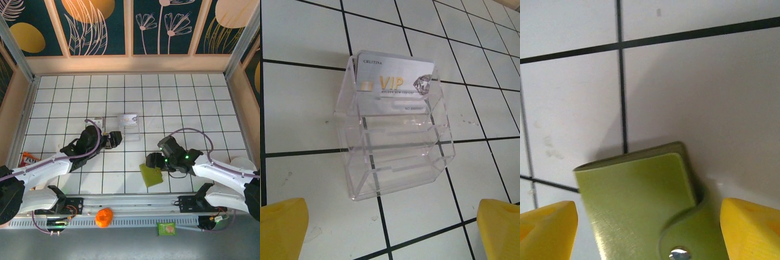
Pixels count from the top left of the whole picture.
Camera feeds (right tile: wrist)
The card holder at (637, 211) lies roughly 2.4 centimetres from the fingertips.
